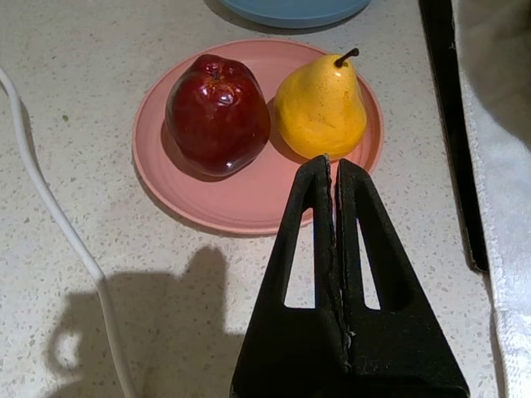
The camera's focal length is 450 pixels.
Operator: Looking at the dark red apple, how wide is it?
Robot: About 7.2 centimeters.
